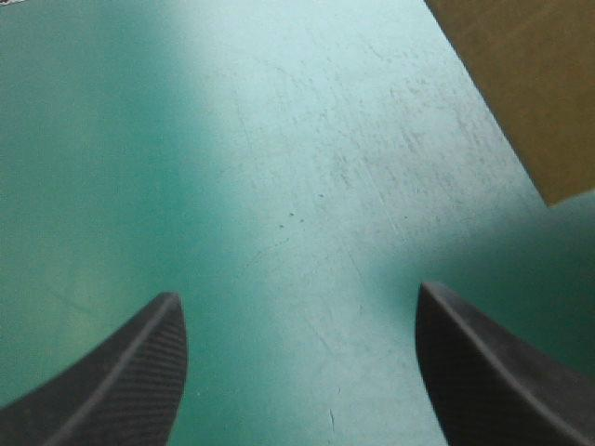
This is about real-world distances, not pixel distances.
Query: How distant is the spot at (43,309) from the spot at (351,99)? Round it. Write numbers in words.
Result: thirty-two centimetres
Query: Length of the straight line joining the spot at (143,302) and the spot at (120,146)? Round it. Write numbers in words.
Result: seventeen centimetres
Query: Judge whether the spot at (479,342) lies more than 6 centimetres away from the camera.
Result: yes
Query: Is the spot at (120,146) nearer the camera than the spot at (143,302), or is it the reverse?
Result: the spot at (143,302)
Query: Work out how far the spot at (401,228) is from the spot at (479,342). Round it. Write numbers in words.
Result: twenty-seven centimetres
